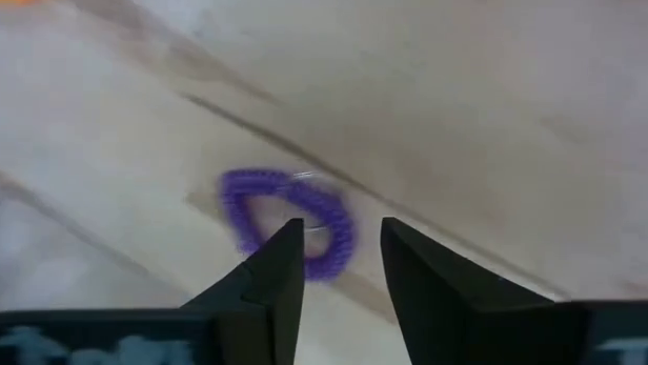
Looking at the spot at pixel (244, 42) and the spot at pixel (584, 27), the camera sits closer to the spot at pixel (584, 27).
Seen from the camera, the spot at pixel (635, 67) lies at a depth of 86 millimetres.
In this image, the depth of the spot at pixel (587, 14) is roughly 85 millimetres.
The spot at pixel (18, 8) sits 136 millimetres from the camera.
Ranking the spot at pixel (117, 125) and the spot at pixel (357, 51) by depth, the farther comes out as the spot at pixel (117, 125).
